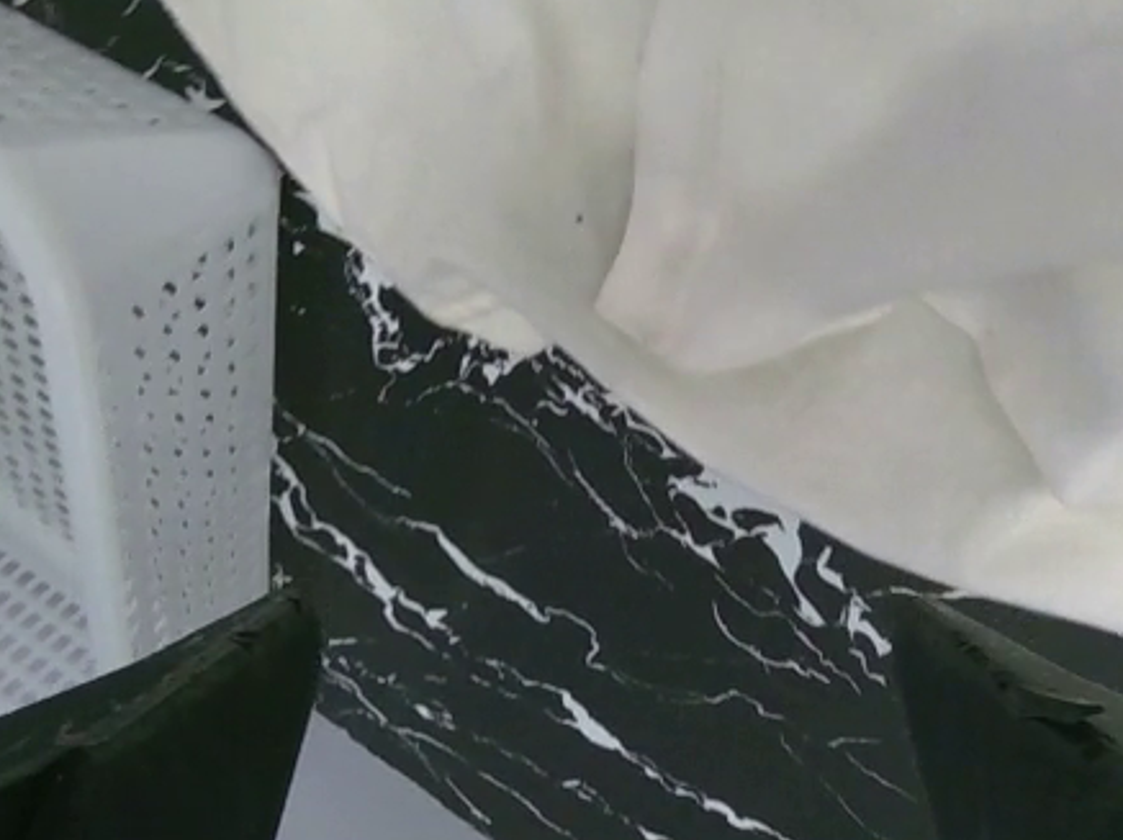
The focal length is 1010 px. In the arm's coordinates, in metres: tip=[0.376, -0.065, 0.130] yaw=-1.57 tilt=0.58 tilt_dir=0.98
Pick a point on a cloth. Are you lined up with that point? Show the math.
Cloth: at (679, 73)
Going straight down, the gripper lands at: (821, 373)
Gap right in the picture ≈ -0.040 m
Gap up in the picture ≈ 0.059 m
Picture right, in the arm's axes = (cos(yaw), sin(yaw)) = (cos(-1.57), sin(-1.57)) = (0.001, -1.000)
Picture up, in the arm's axes = (-sin(yaw), cos(yaw)) = (1.000, 0.001)
Move = gap right × picture right + gap up × picture up = -0.040 × (0.001, -1.000) + 0.059 × (1.000, 0.001) = (0.059, 0.040) m
Target = tip + move = (0.376, -0.065) + (0.059, 0.040) = (0.435, -0.025) m
Length of the move = √(0.059² + 0.040²) = 0.071 m
Lined up (within 0.02 m)? 0.071 ≥ 0.02, so no
